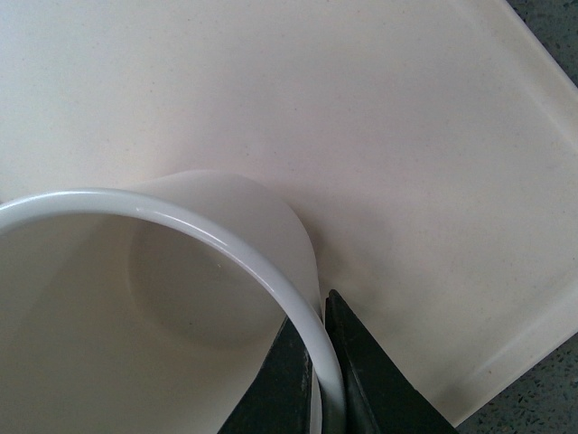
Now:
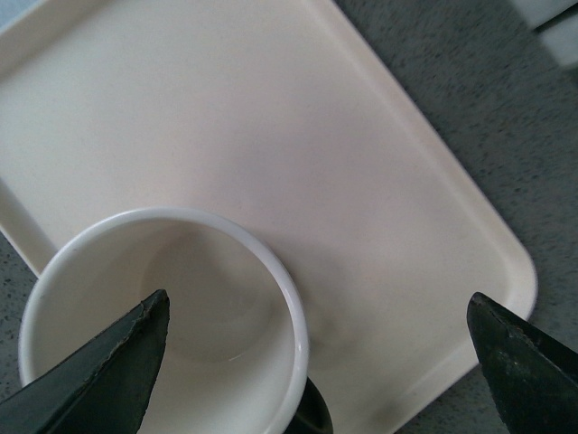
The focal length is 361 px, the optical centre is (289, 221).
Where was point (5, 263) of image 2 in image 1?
out of view
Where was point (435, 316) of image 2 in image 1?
[514, 273]
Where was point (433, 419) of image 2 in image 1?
[510, 397]
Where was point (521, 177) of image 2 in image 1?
out of view
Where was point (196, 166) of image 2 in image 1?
[183, 104]
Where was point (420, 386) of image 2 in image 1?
[495, 361]
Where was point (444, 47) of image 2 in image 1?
out of view
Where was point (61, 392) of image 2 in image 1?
on the gripper
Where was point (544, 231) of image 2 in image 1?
out of view
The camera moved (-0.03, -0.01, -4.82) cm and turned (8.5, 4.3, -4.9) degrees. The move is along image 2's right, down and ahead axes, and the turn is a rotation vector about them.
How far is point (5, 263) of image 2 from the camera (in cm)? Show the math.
Same point in image 1: out of view, so can't triangulate
Depth by eye ≈ 19.3 cm
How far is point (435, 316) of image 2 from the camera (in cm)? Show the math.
Same point in image 1: (514, 273)
Lens distortion: small
With the camera's turn undone = (514, 273) rotated by (-8.5, -4.3, 4.9) degrees = (478, 344)
Disparity in x = 478 - 435 = 43 px
Pixels from centre = 478 - 289 = 189 px
Depth = (focal length * move right - pixels from centre * move ahead) / disparity = (361 * (-0.03) - 189 * (-4.82)) / 43 = (-10.83 - (-910.98)) / 43 = 900.15 / 43 = 20.9 cm
